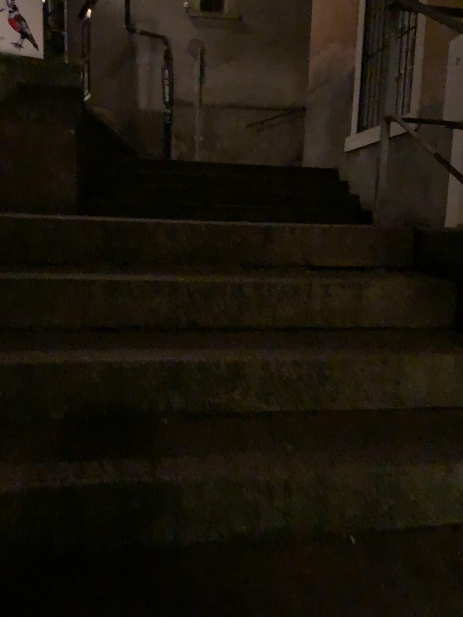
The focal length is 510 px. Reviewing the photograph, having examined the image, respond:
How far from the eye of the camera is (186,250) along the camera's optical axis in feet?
6.35

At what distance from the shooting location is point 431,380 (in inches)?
59.7

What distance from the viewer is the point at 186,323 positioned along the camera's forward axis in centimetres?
165

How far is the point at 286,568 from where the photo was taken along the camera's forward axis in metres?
1.05

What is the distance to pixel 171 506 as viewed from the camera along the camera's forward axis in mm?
1093

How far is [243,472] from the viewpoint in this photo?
1115mm

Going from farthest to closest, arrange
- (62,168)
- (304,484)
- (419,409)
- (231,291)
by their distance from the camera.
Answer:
1. (62,168)
2. (231,291)
3. (419,409)
4. (304,484)

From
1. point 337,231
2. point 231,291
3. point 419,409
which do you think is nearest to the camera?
point 419,409

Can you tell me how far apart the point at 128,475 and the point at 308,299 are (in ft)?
2.88

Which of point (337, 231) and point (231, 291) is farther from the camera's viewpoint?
point (337, 231)

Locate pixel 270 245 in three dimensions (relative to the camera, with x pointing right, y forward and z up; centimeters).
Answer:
(16, 202, 22)

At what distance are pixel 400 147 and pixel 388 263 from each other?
2546 mm

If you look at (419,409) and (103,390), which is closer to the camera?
(103,390)

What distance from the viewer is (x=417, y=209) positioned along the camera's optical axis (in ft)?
13.0

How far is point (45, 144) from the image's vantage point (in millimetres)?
3146

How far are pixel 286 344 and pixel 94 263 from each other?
2.47 feet

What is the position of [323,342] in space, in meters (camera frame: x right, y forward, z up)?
(0.29, 1.59, -0.13)

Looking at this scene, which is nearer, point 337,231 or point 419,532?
point 419,532

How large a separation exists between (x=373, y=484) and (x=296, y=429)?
9.7 inches

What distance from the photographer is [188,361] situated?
138 cm

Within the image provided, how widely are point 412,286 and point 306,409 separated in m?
0.68

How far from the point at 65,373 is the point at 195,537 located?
0.52 metres

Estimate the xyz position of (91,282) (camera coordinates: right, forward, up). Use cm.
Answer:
(-43, 159, 6)
